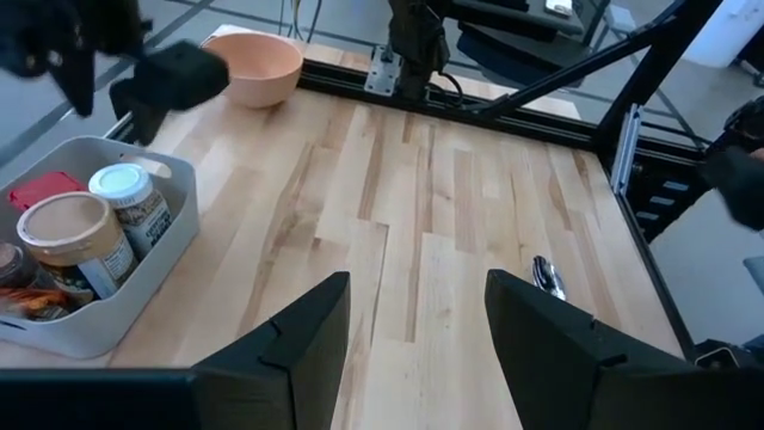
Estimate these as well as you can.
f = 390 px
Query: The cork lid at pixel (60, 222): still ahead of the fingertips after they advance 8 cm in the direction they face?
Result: yes
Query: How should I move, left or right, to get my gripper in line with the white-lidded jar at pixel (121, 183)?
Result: left
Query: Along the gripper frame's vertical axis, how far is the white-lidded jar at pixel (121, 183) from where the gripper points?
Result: down: 2.8 cm
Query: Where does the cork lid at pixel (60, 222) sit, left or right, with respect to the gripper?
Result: left
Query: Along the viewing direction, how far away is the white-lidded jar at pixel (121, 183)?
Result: 32.8 cm
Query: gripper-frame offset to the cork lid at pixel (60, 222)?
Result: left: 25.6 cm, down: 4.6 cm, forward: 17.3 cm
